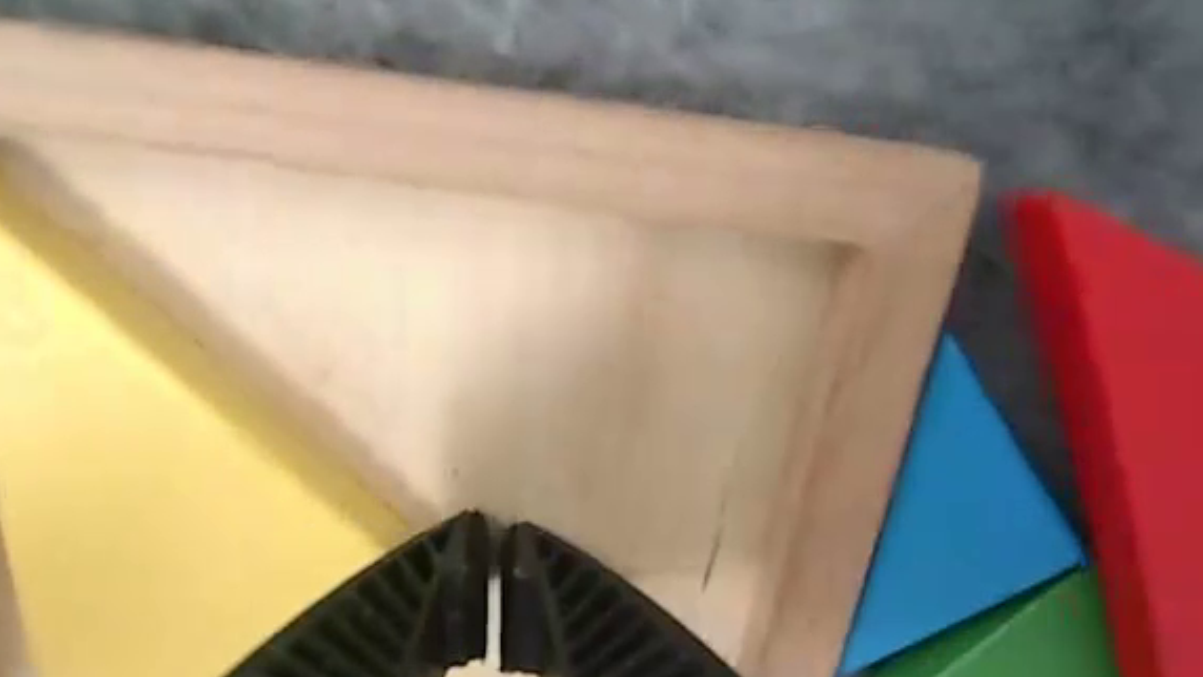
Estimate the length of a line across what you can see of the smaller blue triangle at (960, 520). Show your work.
True size ≈ 2.5 cm
Edges: (893, 500), (1084, 558)
Apparent size = √((1084 - 893)² + (558 - 500)²) = 200 px
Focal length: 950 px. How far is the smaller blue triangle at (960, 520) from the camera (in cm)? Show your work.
Distance = focal length × true size / apparent size = 950 × 2.5 / 200 = 11.9 cm
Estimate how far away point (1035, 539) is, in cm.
11.6
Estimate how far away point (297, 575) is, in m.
0.125
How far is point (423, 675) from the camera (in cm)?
10.2
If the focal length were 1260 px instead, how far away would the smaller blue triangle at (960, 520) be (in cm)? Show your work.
Distance = focal length × true size / apparent size = 1260 × 2.5 / 200 = 15.8 cm
